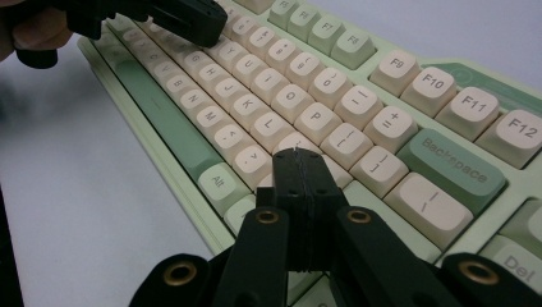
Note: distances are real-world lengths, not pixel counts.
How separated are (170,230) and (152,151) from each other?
4.5cm

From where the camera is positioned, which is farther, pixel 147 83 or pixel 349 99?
pixel 147 83

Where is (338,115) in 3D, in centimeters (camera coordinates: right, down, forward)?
(3.3, -1.9, 13.5)

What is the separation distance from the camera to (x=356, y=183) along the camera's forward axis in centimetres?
11.7

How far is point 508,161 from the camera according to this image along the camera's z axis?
0.109 m

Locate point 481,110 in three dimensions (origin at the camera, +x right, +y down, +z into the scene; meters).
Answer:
(0.087, -0.018, 0.113)

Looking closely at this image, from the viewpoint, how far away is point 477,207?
0.336 ft

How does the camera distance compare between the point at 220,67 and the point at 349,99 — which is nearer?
the point at 349,99

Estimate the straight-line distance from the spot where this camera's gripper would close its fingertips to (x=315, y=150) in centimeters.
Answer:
2.3

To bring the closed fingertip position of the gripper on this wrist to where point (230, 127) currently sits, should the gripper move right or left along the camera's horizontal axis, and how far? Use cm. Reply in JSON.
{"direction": "left", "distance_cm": 2.9}

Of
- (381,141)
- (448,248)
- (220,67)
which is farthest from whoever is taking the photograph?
(220,67)

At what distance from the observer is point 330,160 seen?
0.126 m

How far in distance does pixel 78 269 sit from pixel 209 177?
93 millimetres

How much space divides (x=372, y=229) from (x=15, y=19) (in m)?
0.227

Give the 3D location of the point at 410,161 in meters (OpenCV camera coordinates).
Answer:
(0.059, 0.003, 0.115)

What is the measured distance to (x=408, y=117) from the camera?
0.120 meters

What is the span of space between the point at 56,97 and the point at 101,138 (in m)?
0.078

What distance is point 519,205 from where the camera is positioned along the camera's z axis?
0.102 m

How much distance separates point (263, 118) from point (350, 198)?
0.193 feet

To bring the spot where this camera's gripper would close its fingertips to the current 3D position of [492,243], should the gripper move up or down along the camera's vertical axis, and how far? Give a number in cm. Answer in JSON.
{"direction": "down", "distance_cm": 2.3}

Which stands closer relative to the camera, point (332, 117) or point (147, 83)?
point (332, 117)

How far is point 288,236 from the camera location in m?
0.065

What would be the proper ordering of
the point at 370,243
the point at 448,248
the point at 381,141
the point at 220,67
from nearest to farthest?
the point at 370,243 < the point at 448,248 < the point at 381,141 < the point at 220,67

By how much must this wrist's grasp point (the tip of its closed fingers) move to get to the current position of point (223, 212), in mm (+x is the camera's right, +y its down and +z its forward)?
(-30, 18, 11)

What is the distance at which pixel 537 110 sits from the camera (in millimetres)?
116

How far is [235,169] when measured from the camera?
0.437ft

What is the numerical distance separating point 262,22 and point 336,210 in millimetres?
157
